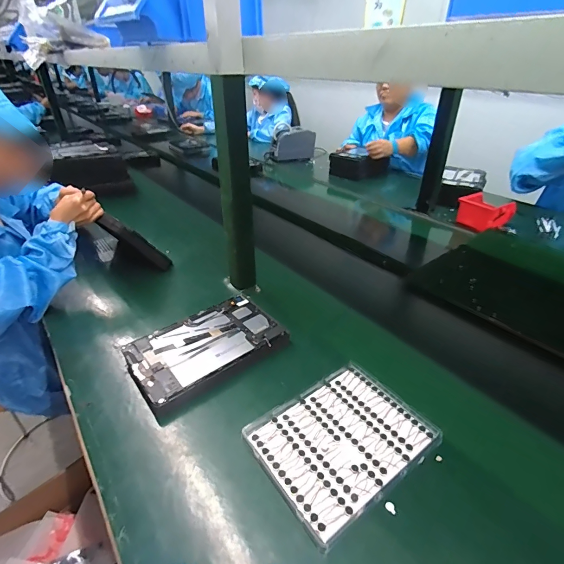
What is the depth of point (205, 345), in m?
0.58
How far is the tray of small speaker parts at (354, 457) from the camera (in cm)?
46.6
